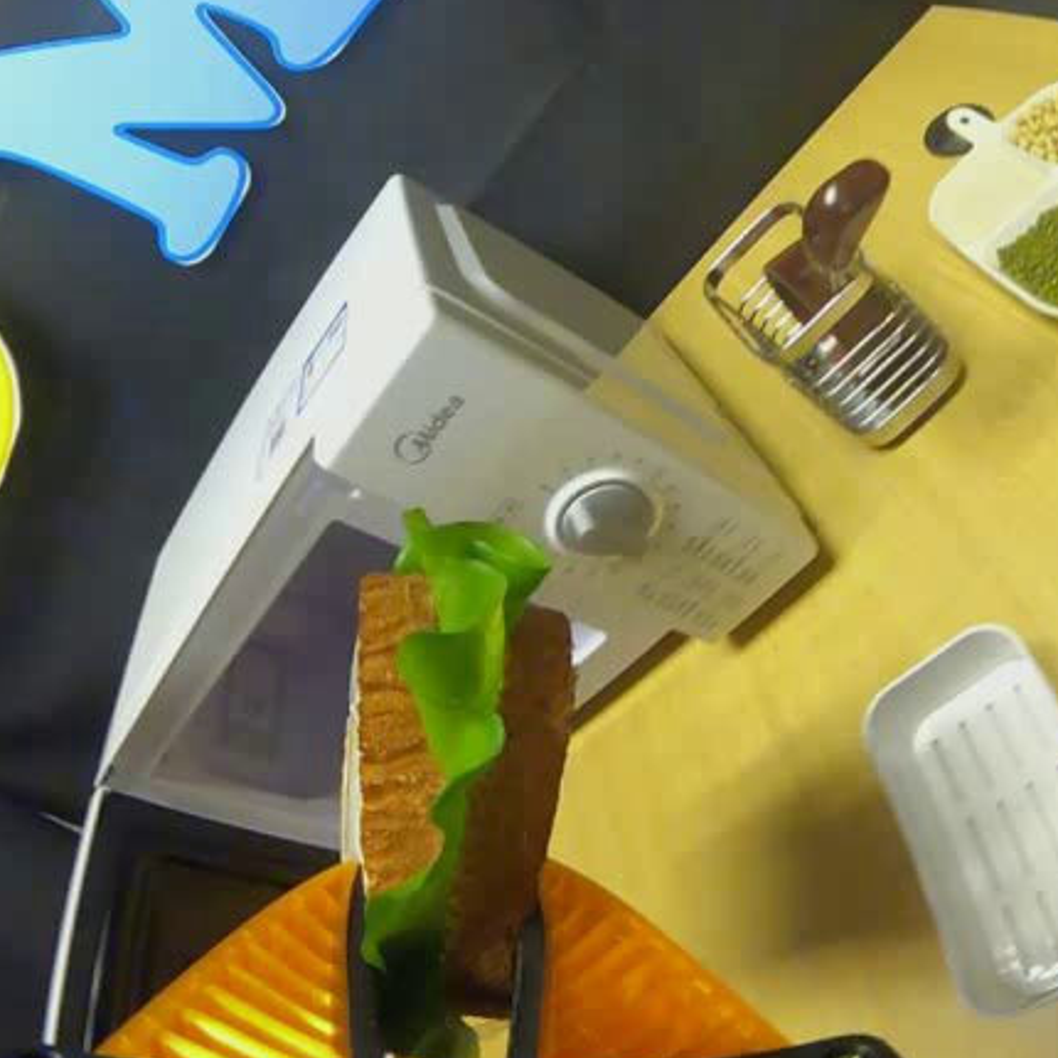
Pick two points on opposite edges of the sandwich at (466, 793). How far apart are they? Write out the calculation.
Physical size ≈ 3.5 cm
Edges: (343, 782), (554, 802)
Apparent size = √((554 - 343)² + (802 - 782)²) = 212 px
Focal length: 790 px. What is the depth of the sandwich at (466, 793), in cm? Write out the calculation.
Distance from the camera = focal length × physical size / apparent size = 790 × 3.5 / 212 = 13.0 cm
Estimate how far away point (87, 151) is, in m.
0.537
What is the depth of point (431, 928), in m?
0.108
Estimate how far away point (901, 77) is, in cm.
42.6
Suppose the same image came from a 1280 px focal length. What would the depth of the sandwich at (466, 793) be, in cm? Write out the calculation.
Distance from the camera = focal length × physical size / apparent size = 1280 × 3.5 / 212 = 21.1 cm
